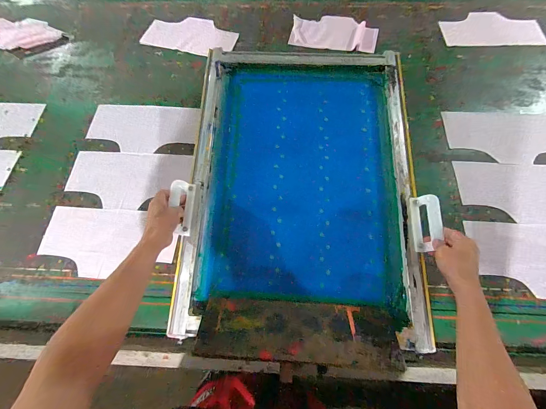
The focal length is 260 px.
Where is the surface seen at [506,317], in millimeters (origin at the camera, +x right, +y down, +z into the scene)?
(492, 238, 547)

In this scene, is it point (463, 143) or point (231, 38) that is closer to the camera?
point (463, 143)

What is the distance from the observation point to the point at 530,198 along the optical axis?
2.072 feet

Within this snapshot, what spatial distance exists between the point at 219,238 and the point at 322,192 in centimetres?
27.0

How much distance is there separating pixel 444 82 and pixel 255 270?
0.790 meters

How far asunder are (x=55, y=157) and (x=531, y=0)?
5.521 feet

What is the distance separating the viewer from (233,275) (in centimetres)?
57.3

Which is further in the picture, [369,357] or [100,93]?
[100,93]

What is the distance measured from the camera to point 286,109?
27.97 inches

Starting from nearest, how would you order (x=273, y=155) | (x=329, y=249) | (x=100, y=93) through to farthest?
1. (x=329, y=249)
2. (x=273, y=155)
3. (x=100, y=93)

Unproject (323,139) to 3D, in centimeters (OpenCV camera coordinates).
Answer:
(13.2, -17.0, 68.0)

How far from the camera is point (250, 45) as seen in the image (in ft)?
2.919

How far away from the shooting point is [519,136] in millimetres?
702

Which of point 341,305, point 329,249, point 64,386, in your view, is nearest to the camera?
point 64,386

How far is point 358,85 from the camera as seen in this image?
72.6 cm

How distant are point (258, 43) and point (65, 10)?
29.53 inches

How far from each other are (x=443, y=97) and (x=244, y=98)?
1.922 ft

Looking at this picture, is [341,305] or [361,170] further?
[361,170]

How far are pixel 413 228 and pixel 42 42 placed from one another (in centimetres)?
133.9

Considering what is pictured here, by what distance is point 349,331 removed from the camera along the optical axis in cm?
49.6

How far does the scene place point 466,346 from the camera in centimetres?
40.2

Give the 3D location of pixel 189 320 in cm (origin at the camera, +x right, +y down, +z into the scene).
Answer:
(-17.2, 24.0, 53.6)

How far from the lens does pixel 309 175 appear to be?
0.647m
